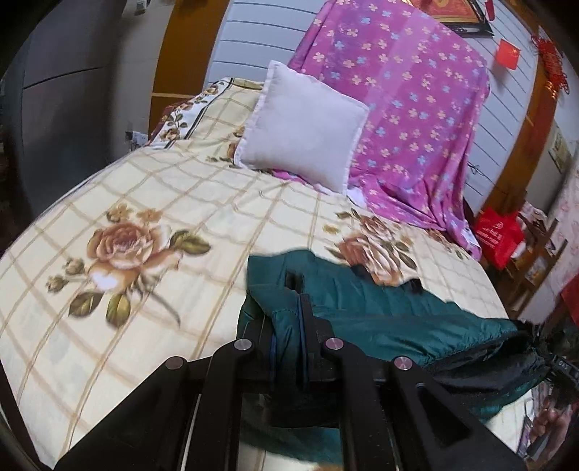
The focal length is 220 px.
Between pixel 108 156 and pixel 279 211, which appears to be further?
pixel 108 156

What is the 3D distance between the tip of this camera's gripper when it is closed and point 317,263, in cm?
19.8

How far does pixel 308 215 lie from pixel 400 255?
269 millimetres

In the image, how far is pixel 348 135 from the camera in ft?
2.336

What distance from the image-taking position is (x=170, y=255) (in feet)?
1.086

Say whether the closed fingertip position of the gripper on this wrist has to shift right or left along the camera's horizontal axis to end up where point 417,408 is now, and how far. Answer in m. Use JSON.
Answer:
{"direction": "right", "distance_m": 0.038}

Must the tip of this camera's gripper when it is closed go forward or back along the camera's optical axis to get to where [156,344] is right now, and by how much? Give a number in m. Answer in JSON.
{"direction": "forward", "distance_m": 0.089}

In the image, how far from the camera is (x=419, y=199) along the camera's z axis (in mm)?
890

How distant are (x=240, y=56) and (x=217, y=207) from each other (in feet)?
2.889

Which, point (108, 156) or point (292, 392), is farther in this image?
point (108, 156)

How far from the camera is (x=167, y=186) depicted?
0.461 m

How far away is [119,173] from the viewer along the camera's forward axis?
0.411m

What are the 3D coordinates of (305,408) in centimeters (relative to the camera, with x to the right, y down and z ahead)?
(0.7, 7.3, 7.8)

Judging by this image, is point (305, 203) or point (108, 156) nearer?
point (305, 203)

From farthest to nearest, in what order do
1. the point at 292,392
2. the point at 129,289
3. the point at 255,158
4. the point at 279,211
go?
1. the point at 255,158
2. the point at 279,211
3. the point at 129,289
4. the point at 292,392

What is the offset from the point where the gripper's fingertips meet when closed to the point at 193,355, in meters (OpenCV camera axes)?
(-0.118, 0.102, 0.099)

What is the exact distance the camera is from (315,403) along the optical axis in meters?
0.077

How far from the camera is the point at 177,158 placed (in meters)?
0.569

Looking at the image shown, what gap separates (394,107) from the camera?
72.5 cm

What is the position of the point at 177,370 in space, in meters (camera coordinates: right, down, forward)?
(-0.040, 0.045, 0.062)

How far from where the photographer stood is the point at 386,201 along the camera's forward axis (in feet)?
2.945

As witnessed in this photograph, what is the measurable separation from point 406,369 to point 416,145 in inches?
40.68

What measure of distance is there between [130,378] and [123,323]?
0.077m

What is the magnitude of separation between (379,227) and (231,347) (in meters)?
0.630

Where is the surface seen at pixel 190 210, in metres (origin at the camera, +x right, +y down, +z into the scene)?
(-0.207, -0.068, 0.430)

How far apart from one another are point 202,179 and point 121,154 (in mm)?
1229

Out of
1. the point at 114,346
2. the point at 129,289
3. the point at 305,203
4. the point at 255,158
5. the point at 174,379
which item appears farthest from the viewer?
the point at 255,158
